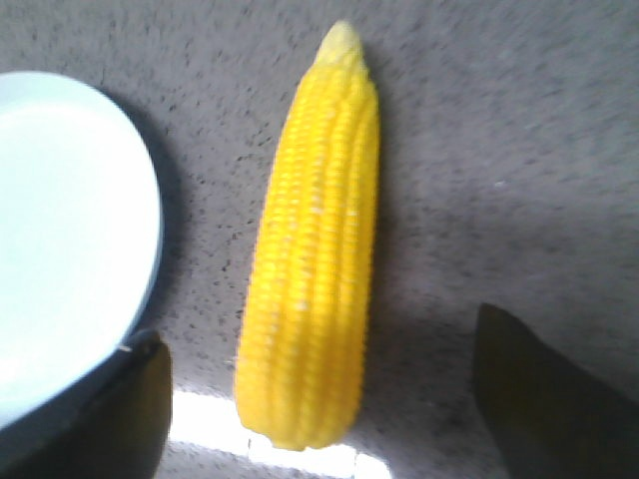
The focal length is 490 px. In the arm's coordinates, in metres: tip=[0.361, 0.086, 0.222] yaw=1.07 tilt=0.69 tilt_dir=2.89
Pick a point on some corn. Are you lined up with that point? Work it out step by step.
Corn: at (301, 351)
Spot straight below the gripper: (376, 371)
Gap right in the image ≈ -0.021 m
Gap up in the image ≈ 0.007 m
Image right, in the arm's axes = (cos(yaw), sin(yaw)) = (cos(1.07), sin(1.07)) = (0.480, 0.877)
Image up, in the arm's axes = (-sin(yaw), cos(yaw)) = (-0.877, 0.480)
Move = gap right × image right + gap up × image up = -0.021 × (0.480, 0.877) + 0.007 × (-0.877, 0.480) = (-0.016, -0.015) m
Target = tip + move = (0.361, 0.086) + (-0.016, -0.015) = (0.345, 0.071) m
Length of the move = √((-0.016)² + (-0.015)²) = 0.022 m
Lined up (within 0.02 m)? 0.022 ≥ 0.02, so no
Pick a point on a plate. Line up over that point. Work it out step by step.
Plate: at (81, 210)
Spot straight below the gripper: (376, 371)
Gap right in the image ≈ -0.148 m
Gap up in the image ≈ 0.085 m
Image right, in the arm's axes = (cos(yaw), sin(yaw)) = (cos(1.07), sin(1.07)) = (0.480, 0.877)
Image up, in the arm's axes = (-sin(yaw), cos(yaw)) = (-0.877, 0.480)
Move = gap right × image right + gap up × image up = -0.148 × (0.480, 0.877) + 0.085 × (-0.877, 0.480) = (-0.146, -0.089) m
Target = tip + move = (0.361, 0.086) + (-0.146, -0.089) = (0.215, -0.003) m
Length of the move = √((-0.146)² + (-0.089)²) = 0.171 m
Lined up before moving (within 0.02 m)? 0.171 ≥ 0.02, so no
